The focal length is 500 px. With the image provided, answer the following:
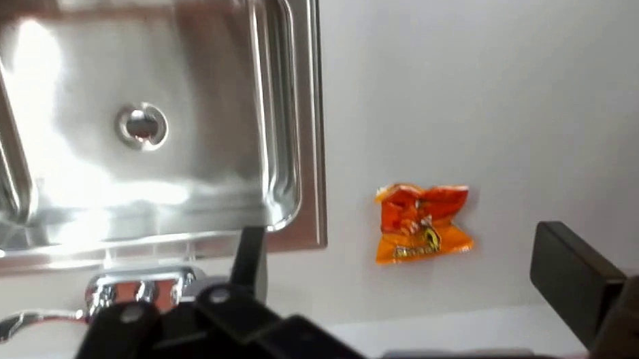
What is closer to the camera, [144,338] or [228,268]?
[144,338]

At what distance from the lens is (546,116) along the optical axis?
0.630m

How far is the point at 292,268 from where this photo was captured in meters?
0.666

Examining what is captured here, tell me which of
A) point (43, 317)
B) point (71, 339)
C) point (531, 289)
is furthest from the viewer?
point (531, 289)

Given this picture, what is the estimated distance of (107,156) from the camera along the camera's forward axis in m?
0.689

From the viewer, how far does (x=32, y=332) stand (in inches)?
25.81

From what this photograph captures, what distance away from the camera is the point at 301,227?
0.644 meters

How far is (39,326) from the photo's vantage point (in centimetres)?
65.2

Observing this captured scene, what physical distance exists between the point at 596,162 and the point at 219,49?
1.690 feet

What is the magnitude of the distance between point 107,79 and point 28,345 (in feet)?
1.234

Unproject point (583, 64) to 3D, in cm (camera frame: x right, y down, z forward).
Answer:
(31.8, -13.9, 61.1)

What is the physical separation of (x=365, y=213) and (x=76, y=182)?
40.8cm

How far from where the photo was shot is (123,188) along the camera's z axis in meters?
0.706

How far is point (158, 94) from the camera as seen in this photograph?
668 mm

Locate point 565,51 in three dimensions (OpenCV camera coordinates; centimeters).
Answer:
(29.2, -15.3, 60.2)

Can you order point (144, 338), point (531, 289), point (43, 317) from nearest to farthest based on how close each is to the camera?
point (144, 338)
point (43, 317)
point (531, 289)

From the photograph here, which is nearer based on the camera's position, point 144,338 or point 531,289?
point 144,338

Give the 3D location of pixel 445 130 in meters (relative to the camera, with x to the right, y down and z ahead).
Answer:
(0.155, -0.061, 0.620)

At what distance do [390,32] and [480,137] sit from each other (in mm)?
177

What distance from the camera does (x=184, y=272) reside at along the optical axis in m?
0.639

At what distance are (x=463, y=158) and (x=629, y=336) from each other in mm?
564

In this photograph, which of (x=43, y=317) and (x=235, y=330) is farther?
(x=43, y=317)

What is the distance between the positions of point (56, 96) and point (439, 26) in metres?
0.493
